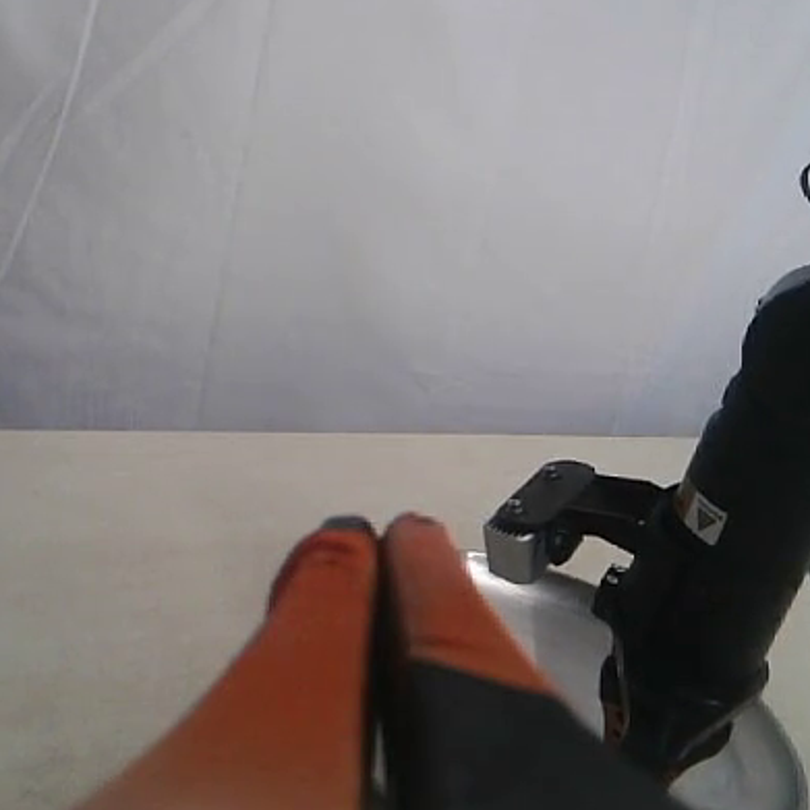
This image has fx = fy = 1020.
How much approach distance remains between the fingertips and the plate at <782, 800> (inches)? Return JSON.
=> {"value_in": 10.0}
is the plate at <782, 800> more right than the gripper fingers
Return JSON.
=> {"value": true}
